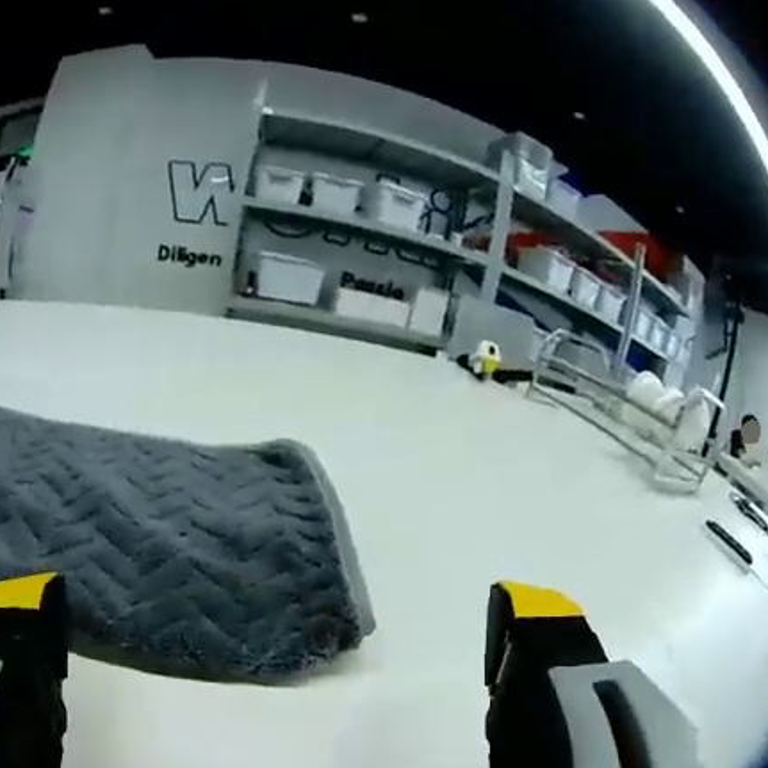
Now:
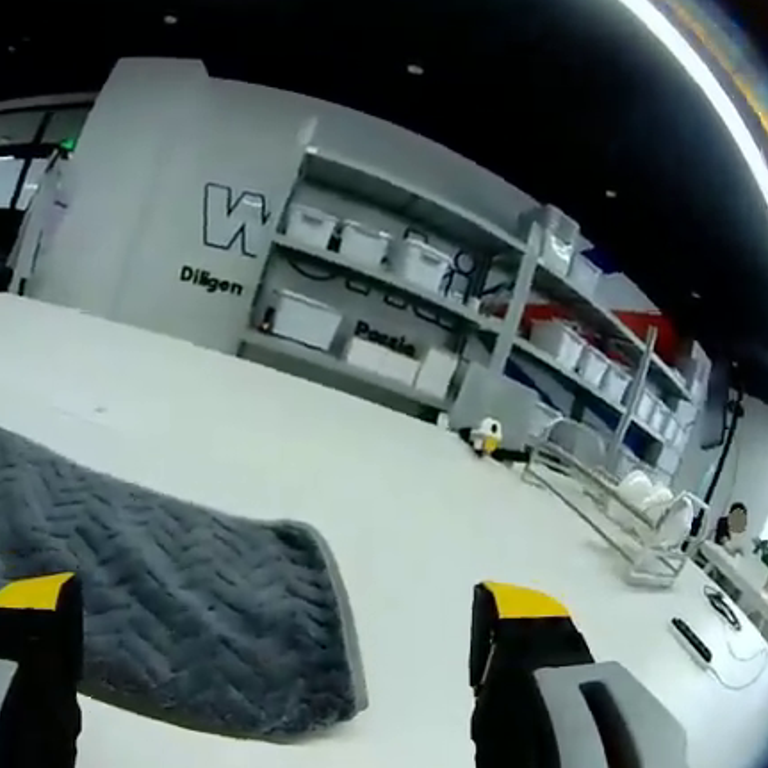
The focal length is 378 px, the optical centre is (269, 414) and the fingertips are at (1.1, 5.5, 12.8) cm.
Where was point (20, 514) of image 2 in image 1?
out of view
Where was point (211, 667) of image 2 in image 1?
[181, 597]
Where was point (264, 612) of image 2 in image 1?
[245, 531]
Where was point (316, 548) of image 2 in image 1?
[303, 463]
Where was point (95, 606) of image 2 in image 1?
[53, 544]
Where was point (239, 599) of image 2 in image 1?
[218, 523]
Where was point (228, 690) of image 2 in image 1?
[201, 621]
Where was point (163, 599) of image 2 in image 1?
[127, 529]
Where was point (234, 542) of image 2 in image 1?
[212, 468]
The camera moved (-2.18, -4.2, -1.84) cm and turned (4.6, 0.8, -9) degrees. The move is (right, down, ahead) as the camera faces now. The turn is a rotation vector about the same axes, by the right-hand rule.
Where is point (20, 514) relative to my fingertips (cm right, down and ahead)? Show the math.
Match in image 1: out of view, so can't triangulate
Depth by eye ≈ 18.7 cm
Right of the camera ≈ -15.1 cm
Down from the camera ≈ 6.0 cm
Offset = (right, down, depth) - fingertips = (-15.1, 6.0, 18.7) - (1.1, 5.5, 12.8) = (-16.2, 0.5, 5.9) cm
Would closing now pinch that exact spot? no
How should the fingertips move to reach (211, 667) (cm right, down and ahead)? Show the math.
Match in image 1: (181, 597)
Lens distortion: large, but it has little effect on this depth
Corrected for the turn = (181, 597) rotated by (-4.6, -0.8, 9) degrees = (140, 619)
Disparity in x = 140 - 211 = -71 px
Pixels from centre = 140 - 269 = -129 px
Depth = (focal length × move right - pixels from centre × move ahead) / disparity = (378 × (-2.18) - (-129) × (-1.84)) / (-71) = (-824.04 - 237.36) / (-71) = -1061.4 / (-71) = 14.9 cm
Right of the camera ≈ -2.8 cm
Down from the camera ≈ 12.0 cm
Offset = (right, down, depth) - fingertips = (-2.8, 12.0, 14.9) - (1.1, 5.5, 12.8) = (-3.9, 6.5, 2.1) cm
Would closing now pinch that exact spot? no
